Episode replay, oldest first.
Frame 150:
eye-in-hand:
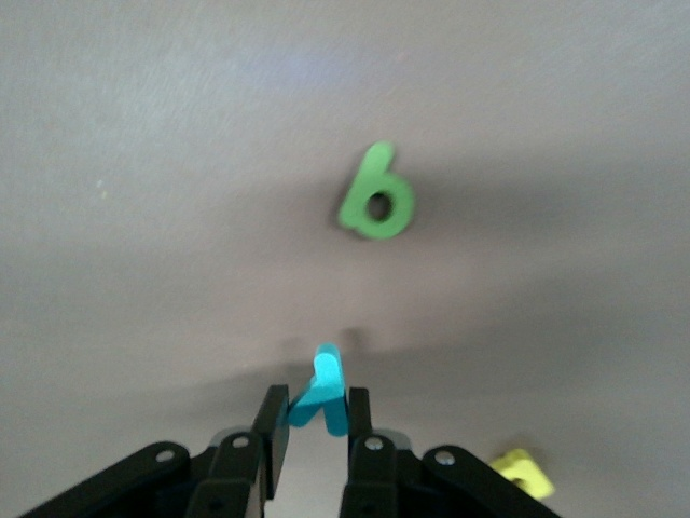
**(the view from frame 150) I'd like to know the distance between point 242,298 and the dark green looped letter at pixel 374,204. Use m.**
0.066

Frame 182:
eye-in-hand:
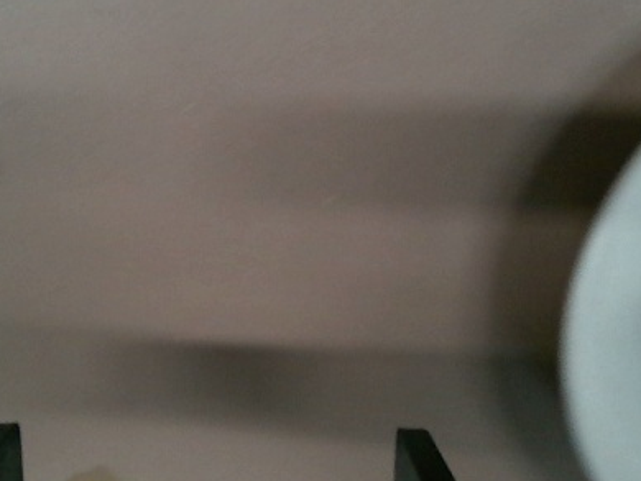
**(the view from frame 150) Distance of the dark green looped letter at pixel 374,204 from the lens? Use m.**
0.160

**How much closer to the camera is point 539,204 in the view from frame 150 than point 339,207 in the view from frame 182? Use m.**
0.034

